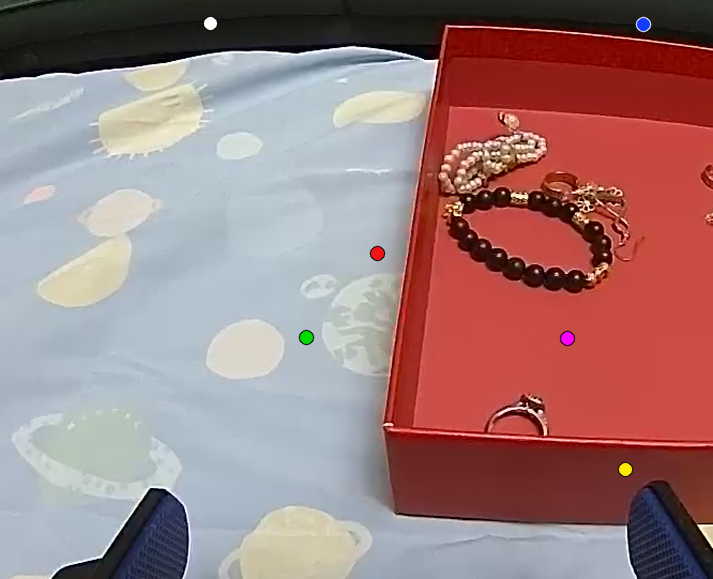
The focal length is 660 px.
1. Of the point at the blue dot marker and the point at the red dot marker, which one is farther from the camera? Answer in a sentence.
Given the point at the red dot marker and the point at the blue dot marker, the farther one from the lens is the point at the blue dot marker.
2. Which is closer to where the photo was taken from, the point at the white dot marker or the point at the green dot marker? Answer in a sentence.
Of the two, the point at the white dot marker and the point at the green dot marker, the one nearest the camera is the point at the green dot marker.
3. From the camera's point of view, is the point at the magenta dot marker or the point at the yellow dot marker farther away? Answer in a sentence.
Given the point at the yellow dot marker and the point at the magenta dot marker, the farther one from the lens is the point at the magenta dot marker.
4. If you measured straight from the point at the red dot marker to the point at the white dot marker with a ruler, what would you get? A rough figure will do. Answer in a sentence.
The point at the red dot marker and the point at the white dot marker sit about 803 mm from each other.
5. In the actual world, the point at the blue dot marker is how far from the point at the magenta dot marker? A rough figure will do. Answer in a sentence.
The segment joining the point at the blue dot marker and the point at the magenta dot marker has a length of 739 mm.
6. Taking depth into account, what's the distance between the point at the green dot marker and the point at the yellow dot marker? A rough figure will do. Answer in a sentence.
The distance separating the point at the green dot marker and the point at the yellow dot marker is roughly 130 mm.
